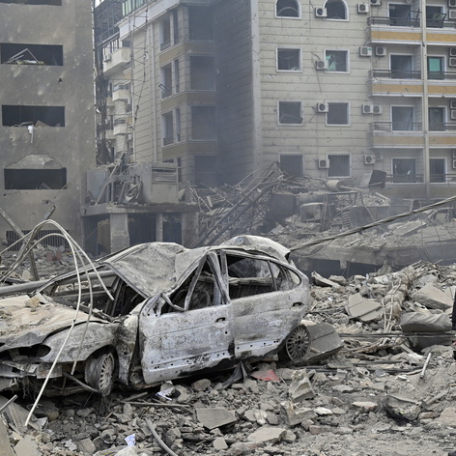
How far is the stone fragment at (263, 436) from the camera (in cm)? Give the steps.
Edges: (249, 435), (284, 435)
True size ≈ 34.0 cm
Size in pixels = 284 - 249 = 35 px
Focal length ≈ 860 px
Depth = focal length × true size / size in pixels = 860 × 34.0 / 35 = 835.4 cm
